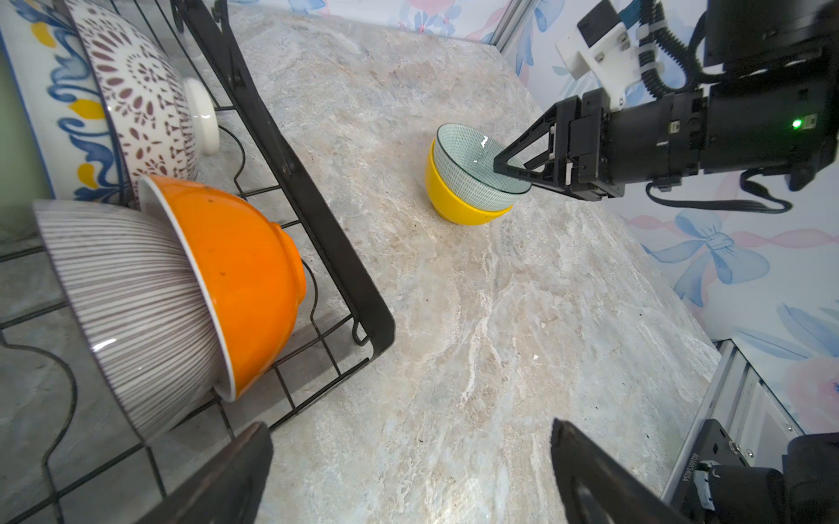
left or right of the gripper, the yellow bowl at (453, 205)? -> right
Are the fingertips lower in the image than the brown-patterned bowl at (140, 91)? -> yes
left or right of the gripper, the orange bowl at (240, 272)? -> left
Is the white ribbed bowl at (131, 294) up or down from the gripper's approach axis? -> up
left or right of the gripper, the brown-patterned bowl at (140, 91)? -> left
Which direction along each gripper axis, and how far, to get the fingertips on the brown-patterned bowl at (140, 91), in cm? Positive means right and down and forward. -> -14.1, -9.6, 11.1
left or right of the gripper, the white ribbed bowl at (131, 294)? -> left
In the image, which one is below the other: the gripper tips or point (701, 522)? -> point (701, 522)
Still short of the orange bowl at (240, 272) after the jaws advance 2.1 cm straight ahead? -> yes
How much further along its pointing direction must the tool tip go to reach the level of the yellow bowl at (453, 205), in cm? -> 23.2
